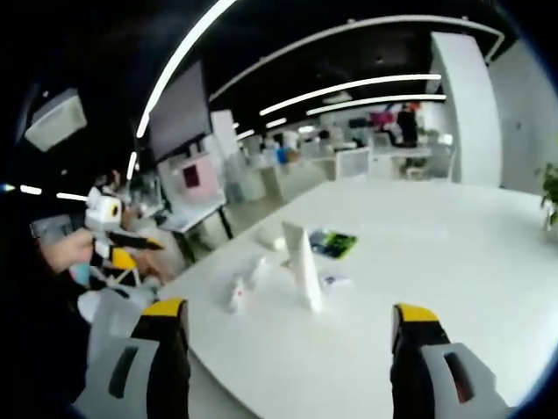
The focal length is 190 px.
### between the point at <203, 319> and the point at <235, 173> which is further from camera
the point at <235, 173>

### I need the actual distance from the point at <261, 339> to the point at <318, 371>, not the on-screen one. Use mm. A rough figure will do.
124 mm

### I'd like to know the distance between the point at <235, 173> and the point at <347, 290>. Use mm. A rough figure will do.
3944 mm

